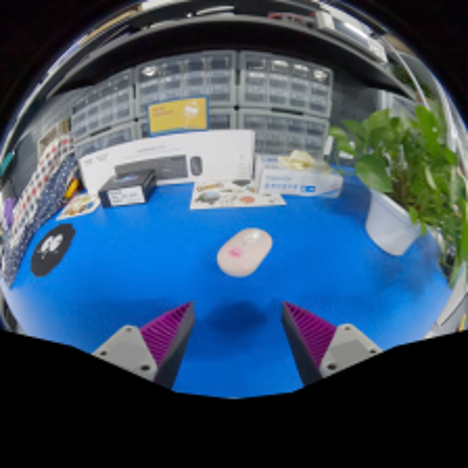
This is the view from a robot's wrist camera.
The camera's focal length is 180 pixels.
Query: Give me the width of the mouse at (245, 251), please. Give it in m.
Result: 0.054 m
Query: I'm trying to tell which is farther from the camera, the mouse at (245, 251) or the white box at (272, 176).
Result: the white box
